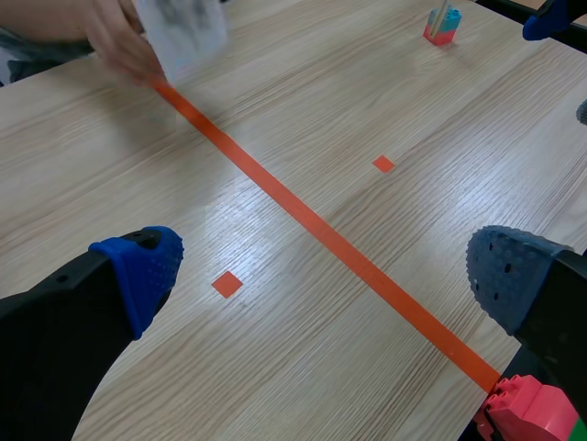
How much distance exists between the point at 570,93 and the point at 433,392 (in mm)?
471

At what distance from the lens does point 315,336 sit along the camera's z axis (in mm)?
295

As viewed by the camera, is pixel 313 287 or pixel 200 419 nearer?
pixel 200 419

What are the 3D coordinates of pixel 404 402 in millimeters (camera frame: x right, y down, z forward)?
(82, 132, 271)

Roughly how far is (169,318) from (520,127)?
46.4 cm

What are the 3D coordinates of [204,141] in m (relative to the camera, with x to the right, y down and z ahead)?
(-0.105, -0.099, 0.407)

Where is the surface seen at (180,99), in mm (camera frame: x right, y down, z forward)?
(-144, -159, 443)

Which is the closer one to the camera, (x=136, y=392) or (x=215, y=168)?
(x=136, y=392)

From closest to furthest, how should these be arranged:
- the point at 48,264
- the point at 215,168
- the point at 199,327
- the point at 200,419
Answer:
1. the point at 200,419
2. the point at 199,327
3. the point at 48,264
4. the point at 215,168

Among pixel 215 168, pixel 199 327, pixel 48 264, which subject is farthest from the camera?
pixel 215 168

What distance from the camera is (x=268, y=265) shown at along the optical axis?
32.7 centimetres

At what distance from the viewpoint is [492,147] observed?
42.8 centimetres

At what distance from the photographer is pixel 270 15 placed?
56.3cm

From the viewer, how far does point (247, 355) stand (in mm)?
284

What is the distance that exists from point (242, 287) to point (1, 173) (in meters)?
0.28

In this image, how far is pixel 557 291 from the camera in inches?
3.05

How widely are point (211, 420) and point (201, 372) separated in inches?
1.37

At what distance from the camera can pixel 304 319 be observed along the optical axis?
30.2 centimetres

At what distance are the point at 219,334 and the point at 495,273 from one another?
0.24 metres

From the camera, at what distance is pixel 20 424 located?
61mm

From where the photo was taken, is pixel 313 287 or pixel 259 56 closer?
pixel 313 287

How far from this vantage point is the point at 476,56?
532 millimetres

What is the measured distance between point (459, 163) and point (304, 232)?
204 millimetres
